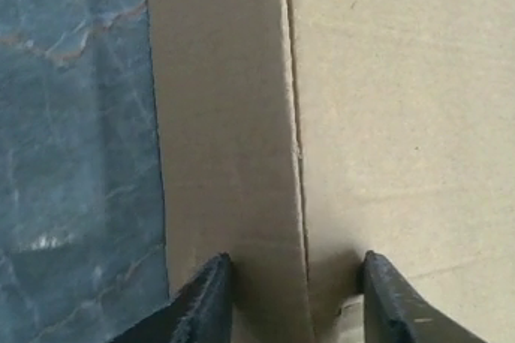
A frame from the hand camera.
Measured from the fingertips, the plain brown paper box at (421, 59) is 6.6 cm away.
